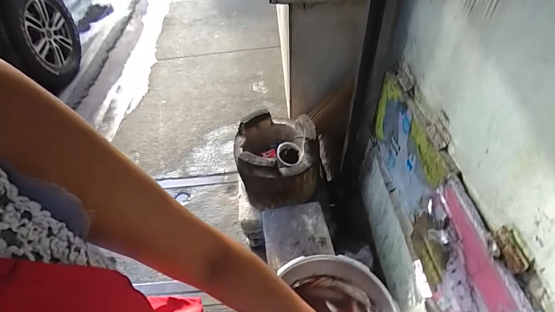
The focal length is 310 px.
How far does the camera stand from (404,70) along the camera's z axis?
3.010ft

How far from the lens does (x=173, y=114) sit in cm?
232.4

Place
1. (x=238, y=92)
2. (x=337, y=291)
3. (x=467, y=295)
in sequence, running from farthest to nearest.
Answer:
(x=238, y=92) > (x=337, y=291) > (x=467, y=295)

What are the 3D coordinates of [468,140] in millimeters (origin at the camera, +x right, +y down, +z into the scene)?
(395, -31, 648)

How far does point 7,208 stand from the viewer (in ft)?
0.54

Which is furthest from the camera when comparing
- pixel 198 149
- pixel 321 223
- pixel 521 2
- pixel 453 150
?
pixel 198 149

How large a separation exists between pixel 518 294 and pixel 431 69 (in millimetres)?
525

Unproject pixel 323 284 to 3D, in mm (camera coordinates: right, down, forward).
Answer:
(121, 337, 820)

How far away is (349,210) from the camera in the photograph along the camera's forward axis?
1688 millimetres

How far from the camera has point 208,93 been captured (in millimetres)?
2526

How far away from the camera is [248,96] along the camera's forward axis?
2312 mm

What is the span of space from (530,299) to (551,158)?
0.23m

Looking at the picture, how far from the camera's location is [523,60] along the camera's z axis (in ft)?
1.62

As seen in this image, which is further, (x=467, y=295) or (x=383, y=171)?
(x=383, y=171)

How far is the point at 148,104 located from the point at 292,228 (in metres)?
1.90

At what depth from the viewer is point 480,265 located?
0.57m

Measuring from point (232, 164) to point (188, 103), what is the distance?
778mm

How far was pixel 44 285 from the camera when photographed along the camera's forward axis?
0.16 m

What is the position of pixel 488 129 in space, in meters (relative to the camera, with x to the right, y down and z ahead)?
(0.395, -0.050, 0.587)

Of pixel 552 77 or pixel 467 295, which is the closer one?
pixel 552 77

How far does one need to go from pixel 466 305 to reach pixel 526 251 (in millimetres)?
182

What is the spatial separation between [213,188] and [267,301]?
141.4cm
